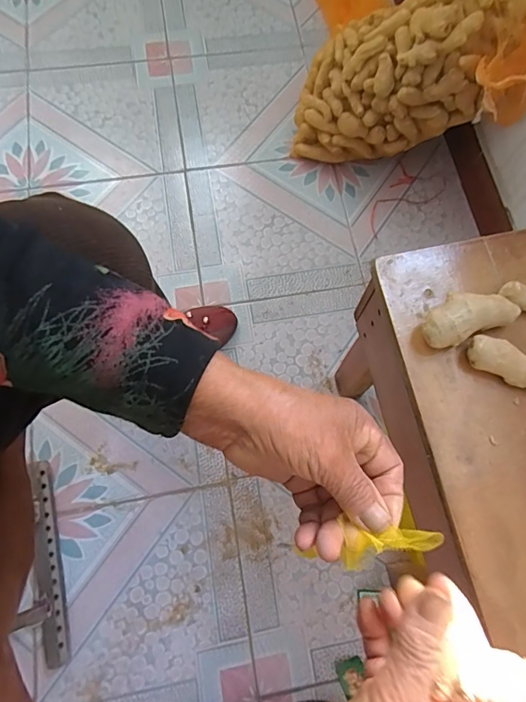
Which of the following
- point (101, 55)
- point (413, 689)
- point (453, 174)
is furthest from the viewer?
point (101, 55)

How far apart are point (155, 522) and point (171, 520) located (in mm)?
25

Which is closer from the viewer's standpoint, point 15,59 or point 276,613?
point 276,613

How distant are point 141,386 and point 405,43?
2.435ft

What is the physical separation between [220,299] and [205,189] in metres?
0.258

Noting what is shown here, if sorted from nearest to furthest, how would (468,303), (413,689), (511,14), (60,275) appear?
(413,689)
(60,275)
(468,303)
(511,14)

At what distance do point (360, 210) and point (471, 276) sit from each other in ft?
1.771

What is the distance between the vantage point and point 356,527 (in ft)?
0.846

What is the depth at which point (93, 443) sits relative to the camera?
2.470ft

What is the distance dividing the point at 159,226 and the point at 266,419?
737 millimetres

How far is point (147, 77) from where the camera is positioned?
1.054 metres

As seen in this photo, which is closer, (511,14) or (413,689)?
(413,689)

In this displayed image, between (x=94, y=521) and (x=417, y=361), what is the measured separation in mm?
576

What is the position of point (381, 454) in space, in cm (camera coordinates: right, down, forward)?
(7.2, 6.2, 27.0)

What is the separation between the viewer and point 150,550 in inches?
27.83

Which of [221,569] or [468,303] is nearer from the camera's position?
[468,303]

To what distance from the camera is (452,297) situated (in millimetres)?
375

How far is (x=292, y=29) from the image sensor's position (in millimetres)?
1093

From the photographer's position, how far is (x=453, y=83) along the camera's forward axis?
68.9 cm

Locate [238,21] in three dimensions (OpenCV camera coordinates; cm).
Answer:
(-6.2, -83.5, 112.5)

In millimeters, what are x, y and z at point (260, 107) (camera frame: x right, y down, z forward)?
(-5, -548, 997)

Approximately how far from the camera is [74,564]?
699 mm

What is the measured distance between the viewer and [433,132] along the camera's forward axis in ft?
2.574
